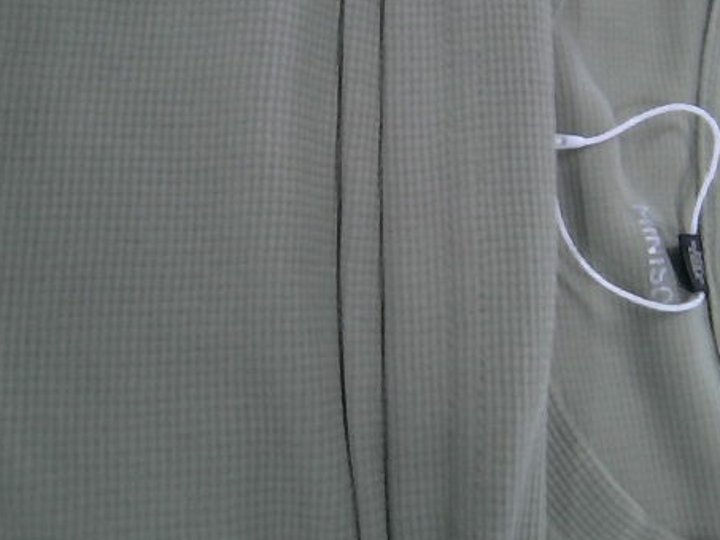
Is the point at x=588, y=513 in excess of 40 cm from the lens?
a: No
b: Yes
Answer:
a
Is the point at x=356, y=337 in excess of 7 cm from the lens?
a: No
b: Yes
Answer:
b
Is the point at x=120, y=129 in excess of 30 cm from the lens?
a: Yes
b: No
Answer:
b
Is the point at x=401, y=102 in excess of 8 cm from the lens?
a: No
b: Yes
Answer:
b
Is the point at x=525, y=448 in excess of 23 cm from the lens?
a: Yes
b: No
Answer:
b
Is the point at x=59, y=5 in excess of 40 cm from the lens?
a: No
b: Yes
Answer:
a
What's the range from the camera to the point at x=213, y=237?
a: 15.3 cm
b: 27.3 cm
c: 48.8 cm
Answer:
a
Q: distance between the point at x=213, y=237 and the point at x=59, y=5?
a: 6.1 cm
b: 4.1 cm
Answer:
a
